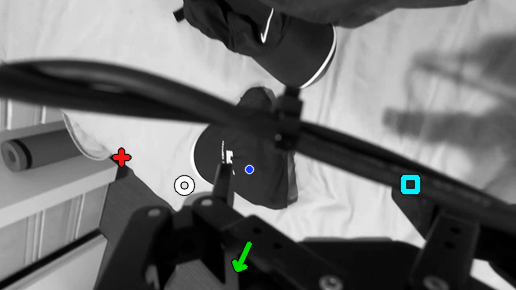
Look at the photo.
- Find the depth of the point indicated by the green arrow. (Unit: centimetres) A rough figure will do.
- The point indicated by the green arrow sits about 10 centimetres away.
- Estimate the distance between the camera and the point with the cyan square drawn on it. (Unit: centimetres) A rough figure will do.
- It's roughly 10 centimetres from the lens.
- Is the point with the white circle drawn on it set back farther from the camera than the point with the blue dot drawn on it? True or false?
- true
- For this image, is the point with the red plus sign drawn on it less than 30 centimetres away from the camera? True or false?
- false
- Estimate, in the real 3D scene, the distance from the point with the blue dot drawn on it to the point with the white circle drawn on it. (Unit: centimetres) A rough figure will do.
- About 22 centimetres, straight-line.
